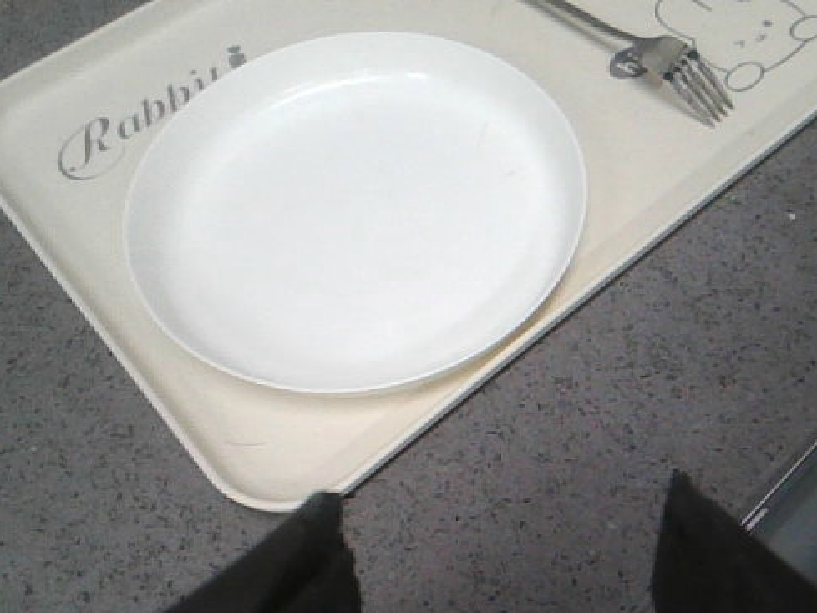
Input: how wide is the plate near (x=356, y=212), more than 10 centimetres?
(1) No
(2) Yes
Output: (2) Yes
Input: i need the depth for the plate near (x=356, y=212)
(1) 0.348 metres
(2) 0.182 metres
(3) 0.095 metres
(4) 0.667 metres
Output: (1) 0.348 metres
